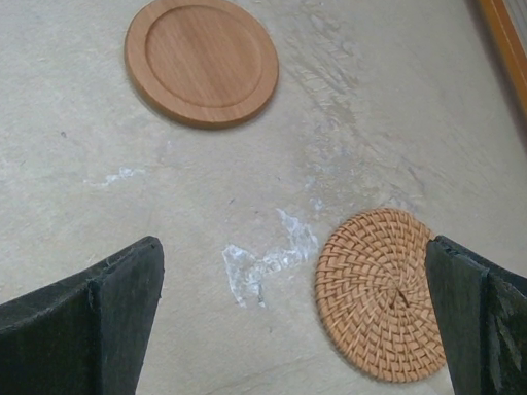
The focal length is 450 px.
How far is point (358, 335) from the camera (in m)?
0.24
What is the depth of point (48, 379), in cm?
8.1
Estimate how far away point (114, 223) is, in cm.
22.4
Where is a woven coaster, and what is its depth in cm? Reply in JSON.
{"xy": [371, 277], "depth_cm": 25.7}
